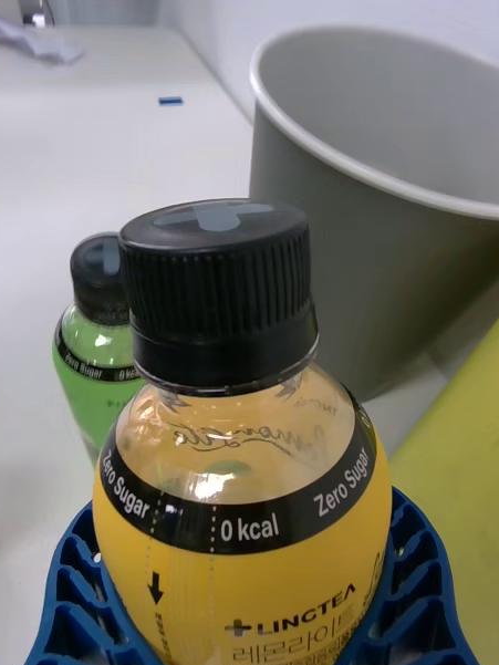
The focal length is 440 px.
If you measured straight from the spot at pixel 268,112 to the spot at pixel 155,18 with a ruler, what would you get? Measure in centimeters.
92.5
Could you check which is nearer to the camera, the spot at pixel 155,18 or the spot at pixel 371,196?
spot at pixel 371,196
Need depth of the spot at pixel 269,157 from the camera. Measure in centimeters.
22.8
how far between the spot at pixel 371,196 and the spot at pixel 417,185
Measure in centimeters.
20.2
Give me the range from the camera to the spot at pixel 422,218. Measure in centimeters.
18.8
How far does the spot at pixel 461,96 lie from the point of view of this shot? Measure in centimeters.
31.4
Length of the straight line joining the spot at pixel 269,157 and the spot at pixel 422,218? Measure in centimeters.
8.7
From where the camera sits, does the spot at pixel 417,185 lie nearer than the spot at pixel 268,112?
No.
